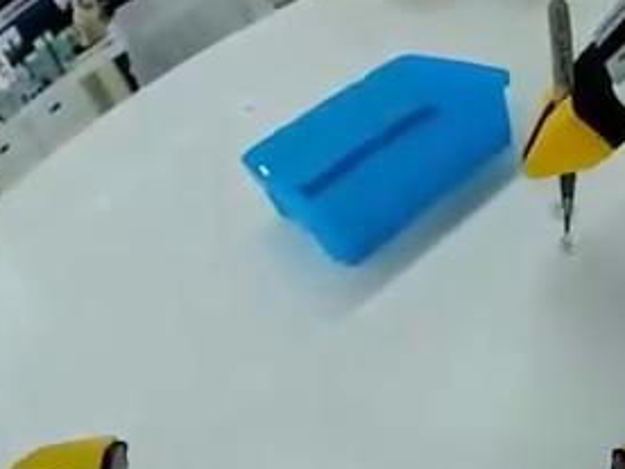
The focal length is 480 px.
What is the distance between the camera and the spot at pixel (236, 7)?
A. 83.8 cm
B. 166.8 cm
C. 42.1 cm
B.
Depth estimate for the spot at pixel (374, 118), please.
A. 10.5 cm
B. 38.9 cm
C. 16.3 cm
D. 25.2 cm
B.
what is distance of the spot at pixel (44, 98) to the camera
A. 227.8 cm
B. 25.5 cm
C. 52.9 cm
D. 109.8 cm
A.
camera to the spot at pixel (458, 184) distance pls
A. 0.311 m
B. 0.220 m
A.
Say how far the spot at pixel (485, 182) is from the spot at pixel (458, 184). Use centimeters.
1.9 cm
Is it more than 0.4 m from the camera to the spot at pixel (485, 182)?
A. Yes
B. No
B.
